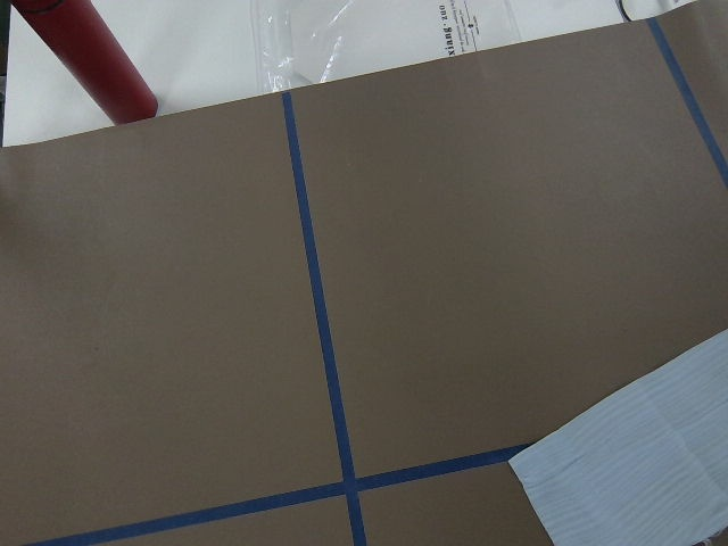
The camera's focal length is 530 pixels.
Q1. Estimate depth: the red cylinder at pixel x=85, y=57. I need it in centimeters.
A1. Its depth is about 57 centimeters.

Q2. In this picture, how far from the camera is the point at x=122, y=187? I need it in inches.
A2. Close to 21 inches.

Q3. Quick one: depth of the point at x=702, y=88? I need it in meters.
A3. Roughly 0.53 meters.

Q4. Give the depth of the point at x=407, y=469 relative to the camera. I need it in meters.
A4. It's roughly 0.44 meters from the lens.

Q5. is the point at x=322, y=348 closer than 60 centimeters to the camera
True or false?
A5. True

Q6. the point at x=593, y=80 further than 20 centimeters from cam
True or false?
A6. True

